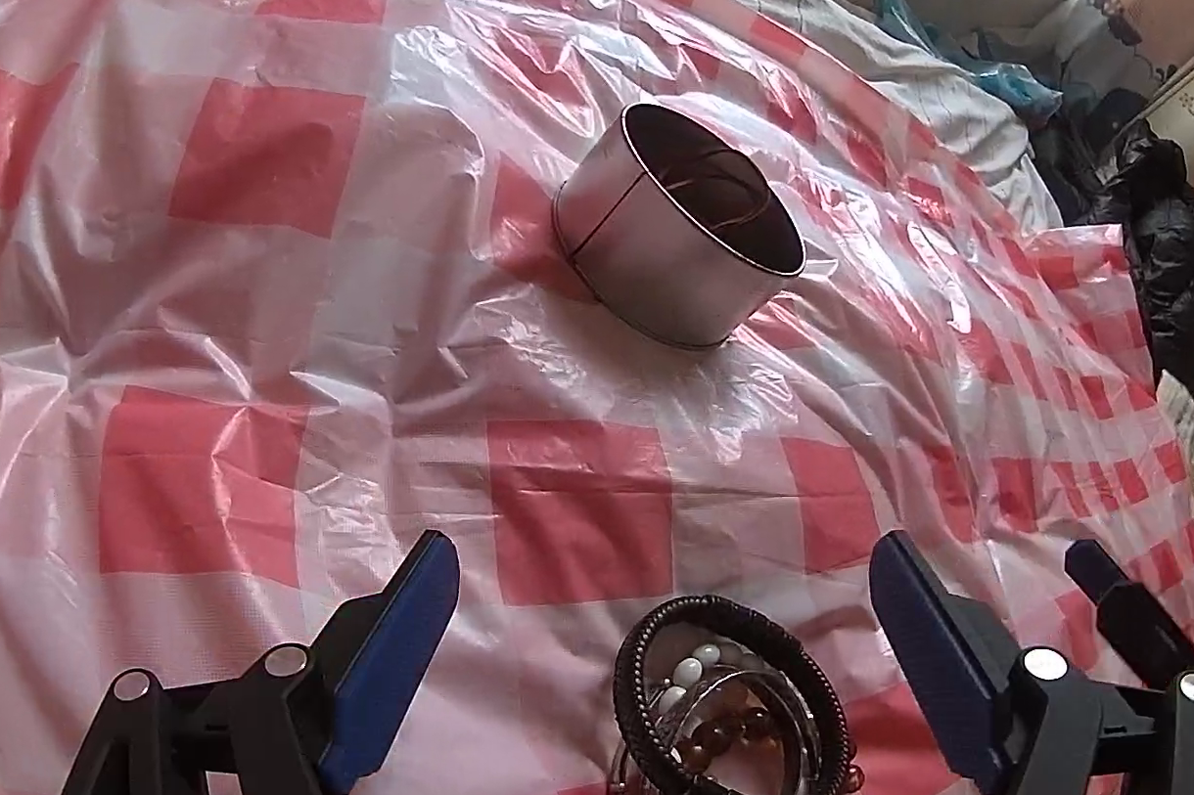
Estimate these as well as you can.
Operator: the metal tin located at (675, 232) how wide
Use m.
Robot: 0.088 m
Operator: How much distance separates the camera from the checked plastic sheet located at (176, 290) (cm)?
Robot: 12.8 cm
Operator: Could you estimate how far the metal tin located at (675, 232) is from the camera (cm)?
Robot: 20.5 cm
